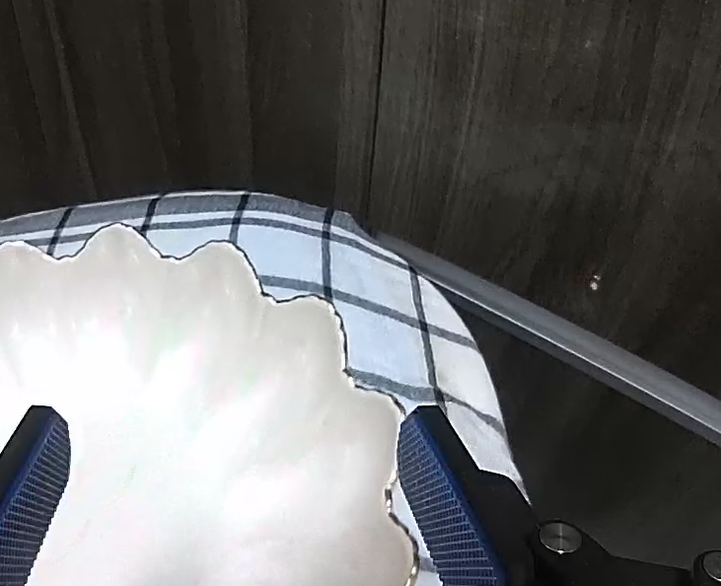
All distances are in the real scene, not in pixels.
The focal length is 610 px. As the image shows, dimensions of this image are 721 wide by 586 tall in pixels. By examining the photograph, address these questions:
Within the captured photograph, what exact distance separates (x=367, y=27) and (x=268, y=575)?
0.33 meters

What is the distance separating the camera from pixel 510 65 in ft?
1.12

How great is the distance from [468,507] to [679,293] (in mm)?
347

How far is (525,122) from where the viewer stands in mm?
361

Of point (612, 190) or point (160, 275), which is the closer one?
point (160, 275)

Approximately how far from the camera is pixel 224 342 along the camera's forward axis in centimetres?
29.7

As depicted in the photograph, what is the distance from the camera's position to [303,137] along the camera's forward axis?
0.47 m

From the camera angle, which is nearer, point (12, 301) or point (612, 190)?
point (12, 301)

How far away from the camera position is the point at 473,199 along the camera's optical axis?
42.1 centimetres

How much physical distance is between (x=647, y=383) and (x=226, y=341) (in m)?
0.32

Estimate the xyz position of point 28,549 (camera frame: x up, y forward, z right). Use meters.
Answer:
(-0.043, 0.082, -0.051)

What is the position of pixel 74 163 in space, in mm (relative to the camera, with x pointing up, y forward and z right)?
(156, 663, -341)

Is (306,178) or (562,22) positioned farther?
(306,178)

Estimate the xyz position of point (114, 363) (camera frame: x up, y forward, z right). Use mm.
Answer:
(-39, 303, -129)

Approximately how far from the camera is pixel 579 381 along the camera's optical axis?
46.0 centimetres

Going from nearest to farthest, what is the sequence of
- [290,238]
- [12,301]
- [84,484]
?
[84,484], [12,301], [290,238]

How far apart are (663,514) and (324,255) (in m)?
0.40

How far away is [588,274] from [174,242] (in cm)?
28.5

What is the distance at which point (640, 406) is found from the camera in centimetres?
43.7

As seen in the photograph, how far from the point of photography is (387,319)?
1.178ft

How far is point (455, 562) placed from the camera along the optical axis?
0.284ft

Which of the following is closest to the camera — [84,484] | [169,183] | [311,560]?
[311,560]

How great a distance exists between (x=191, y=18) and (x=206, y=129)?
108 mm
